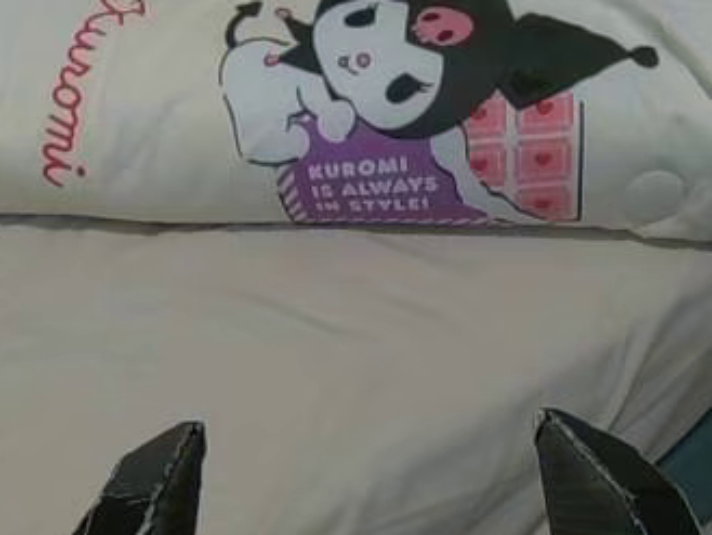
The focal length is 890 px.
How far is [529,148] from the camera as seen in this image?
1.671 feet

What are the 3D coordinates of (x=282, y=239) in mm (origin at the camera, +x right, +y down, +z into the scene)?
(-47, -18, 568)

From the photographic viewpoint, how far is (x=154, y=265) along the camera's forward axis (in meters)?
0.566

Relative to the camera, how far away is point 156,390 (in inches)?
19.54

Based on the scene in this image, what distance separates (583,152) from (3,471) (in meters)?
0.364

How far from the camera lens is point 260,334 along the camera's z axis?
1.698 feet

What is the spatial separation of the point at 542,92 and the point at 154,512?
457mm

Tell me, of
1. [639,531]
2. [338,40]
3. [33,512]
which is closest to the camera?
[639,531]

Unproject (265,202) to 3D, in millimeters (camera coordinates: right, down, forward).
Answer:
(-57, -40, 554)

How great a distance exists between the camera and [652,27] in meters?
0.518

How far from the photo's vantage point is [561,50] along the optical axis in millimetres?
519

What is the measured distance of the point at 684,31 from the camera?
0.513 metres

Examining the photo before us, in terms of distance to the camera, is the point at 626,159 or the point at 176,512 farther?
the point at 626,159

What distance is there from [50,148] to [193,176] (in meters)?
0.097

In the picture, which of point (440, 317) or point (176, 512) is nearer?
point (176, 512)

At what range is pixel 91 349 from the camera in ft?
1.711

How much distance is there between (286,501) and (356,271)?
0.155 meters

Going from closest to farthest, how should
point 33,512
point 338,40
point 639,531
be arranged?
point 639,531 → point 33,512 → point 338,40

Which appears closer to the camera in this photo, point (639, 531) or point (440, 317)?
point (639, 531)

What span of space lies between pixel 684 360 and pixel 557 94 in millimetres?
176

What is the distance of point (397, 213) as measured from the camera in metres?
0.544

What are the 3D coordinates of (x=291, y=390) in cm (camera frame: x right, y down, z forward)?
(-3.6, 6.9, 49.0)

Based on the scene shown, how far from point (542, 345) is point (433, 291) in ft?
0.231
